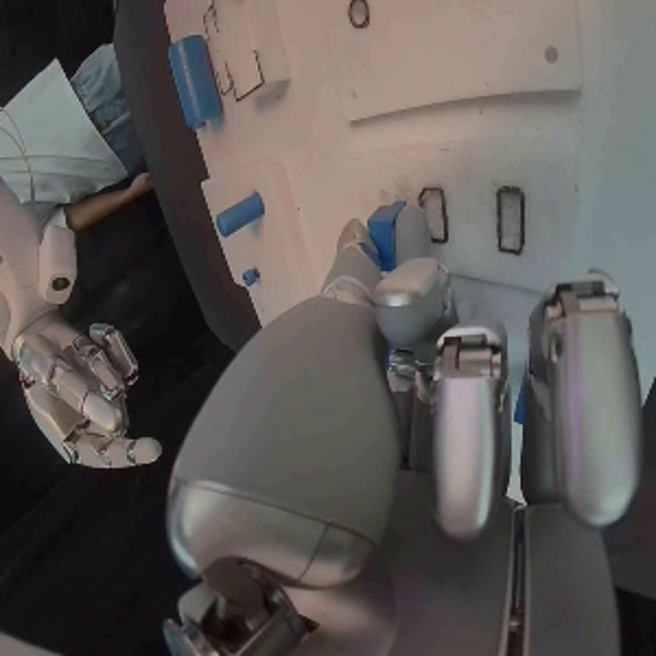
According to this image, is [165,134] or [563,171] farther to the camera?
[165,134]

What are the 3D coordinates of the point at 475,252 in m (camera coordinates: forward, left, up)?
(0.125, -0.068, 0.027)

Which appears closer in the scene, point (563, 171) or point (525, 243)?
point (563, 171)

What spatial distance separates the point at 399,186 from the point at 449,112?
0.129 ft

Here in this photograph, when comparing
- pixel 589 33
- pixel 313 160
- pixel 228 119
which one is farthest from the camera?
pixel 228 119

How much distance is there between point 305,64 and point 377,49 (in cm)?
5.9

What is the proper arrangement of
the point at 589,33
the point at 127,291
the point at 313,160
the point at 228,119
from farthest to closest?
1. the point at 127,291
2. the point at 228,119
3. the point at 313,160
4. the point at 589,33

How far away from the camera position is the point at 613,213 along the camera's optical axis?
0.08 meters

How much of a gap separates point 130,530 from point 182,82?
3.327ft

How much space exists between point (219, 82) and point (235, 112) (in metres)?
0.03

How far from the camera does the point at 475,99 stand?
0.10 m

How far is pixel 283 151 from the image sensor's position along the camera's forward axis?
0.20m

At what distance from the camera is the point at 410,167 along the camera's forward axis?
128mm

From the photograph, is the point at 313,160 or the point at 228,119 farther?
the point at 228,119

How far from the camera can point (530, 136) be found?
3.44 inches

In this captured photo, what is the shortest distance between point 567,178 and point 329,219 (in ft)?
0.48

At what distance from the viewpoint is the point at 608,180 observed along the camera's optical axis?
2.85 inches

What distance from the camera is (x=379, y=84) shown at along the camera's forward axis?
11.6cm

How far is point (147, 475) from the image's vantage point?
90.8cm

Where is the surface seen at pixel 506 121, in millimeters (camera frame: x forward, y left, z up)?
(92, -70, 65)

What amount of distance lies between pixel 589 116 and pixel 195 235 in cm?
52.7

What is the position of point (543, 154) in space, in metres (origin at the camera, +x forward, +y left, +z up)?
(0.083, -0.079, 0.051)

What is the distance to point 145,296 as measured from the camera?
110.1 cm
